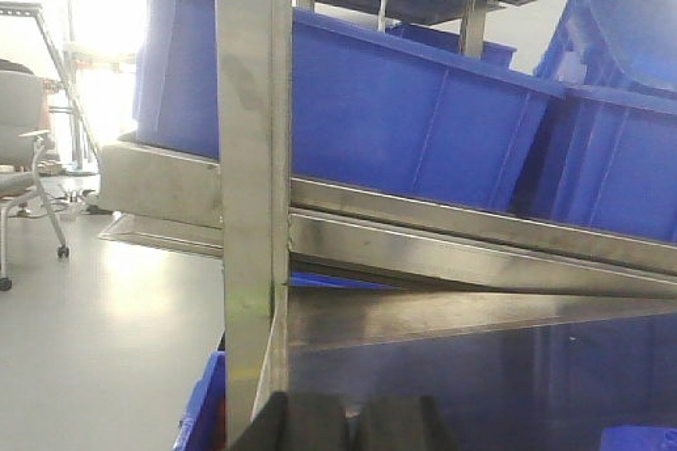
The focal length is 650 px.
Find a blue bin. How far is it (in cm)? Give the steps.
Position in the image: (639, 164)
Edges: (647, 237), (673, 101)
Apparent size = sqrt((673 - 647)^2 + (237 - 101)^2) = 138 px
Physical size ≈ 14.6 cm
Depth = focal length * physical size / apparent size = 650 * 14.6 / 138 = 68.8 cm
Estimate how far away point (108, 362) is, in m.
2.062
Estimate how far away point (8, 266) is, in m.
2.865
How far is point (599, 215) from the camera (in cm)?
71.9
